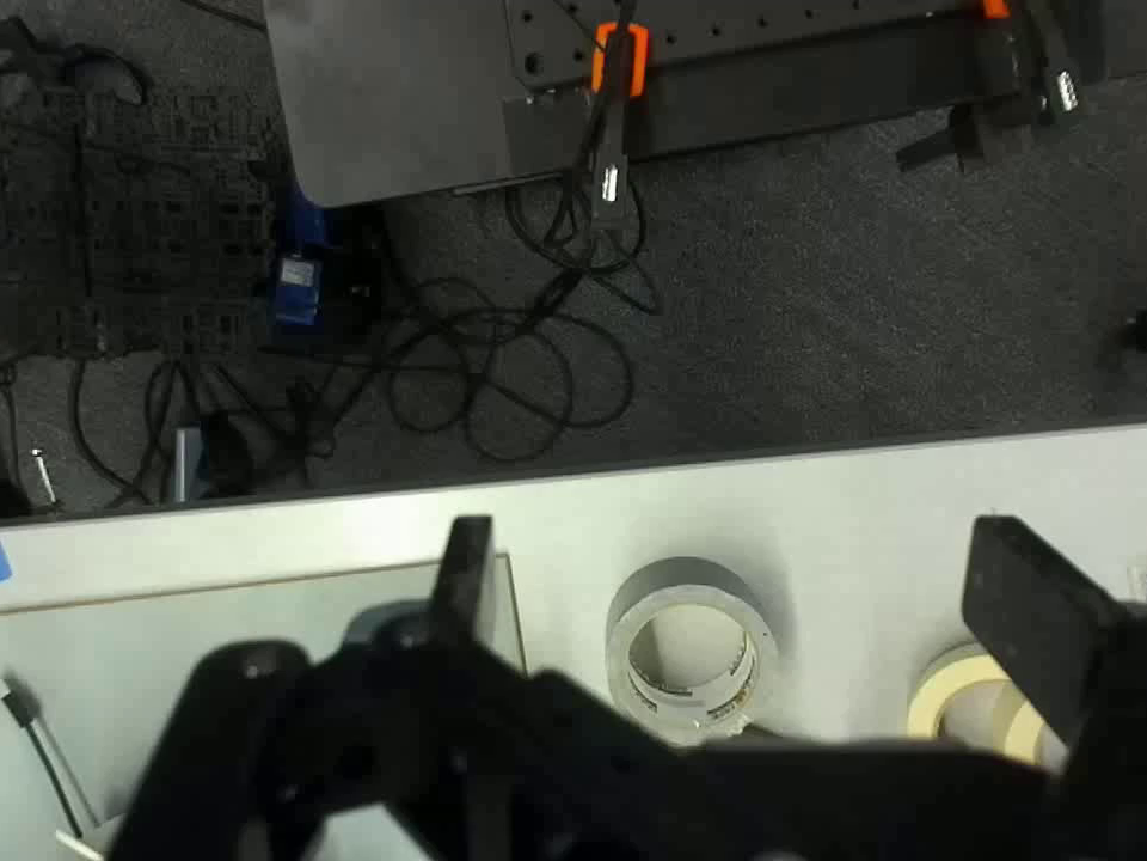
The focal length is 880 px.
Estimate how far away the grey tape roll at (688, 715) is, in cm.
52.3
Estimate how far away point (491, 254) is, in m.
1.327
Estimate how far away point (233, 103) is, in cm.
90.1
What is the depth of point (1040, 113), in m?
0.488
